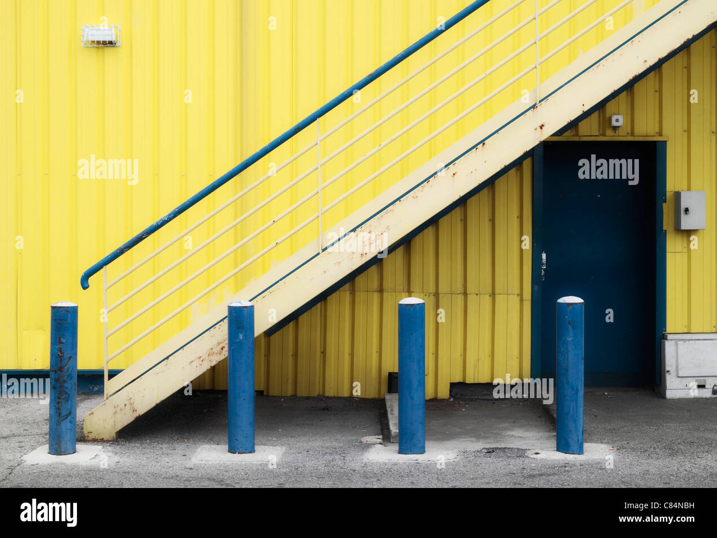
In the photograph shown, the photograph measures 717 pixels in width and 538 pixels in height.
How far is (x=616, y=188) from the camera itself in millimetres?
8231

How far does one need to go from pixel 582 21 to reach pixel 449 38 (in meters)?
1.41

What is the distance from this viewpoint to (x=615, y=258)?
27.1 ft

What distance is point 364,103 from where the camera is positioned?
7934mm

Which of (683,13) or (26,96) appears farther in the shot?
(26,96)

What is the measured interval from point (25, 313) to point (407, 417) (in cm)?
467

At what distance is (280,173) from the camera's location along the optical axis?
7.93 m

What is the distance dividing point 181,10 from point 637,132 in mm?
5037

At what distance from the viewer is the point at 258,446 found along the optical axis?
20.1 feet

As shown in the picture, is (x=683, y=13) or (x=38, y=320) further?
(x=38, y=320)

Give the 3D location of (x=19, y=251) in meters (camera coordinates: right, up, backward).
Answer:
(-3.66, 0.19, -8.04)

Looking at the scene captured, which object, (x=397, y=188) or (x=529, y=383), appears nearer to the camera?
(x=397, y=188)

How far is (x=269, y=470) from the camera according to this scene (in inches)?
215

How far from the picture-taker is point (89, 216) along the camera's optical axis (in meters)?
8.02

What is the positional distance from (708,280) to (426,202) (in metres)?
3.77

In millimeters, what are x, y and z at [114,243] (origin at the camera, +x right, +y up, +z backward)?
(-2620, 272, -8012)

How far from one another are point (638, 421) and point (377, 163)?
360cm

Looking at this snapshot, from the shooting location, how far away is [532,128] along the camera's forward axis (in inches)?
246

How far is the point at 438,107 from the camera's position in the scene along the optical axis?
6454 mm

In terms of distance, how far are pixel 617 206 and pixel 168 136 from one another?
496cm

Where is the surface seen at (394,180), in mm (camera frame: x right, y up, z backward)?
(376, 930, -7856)
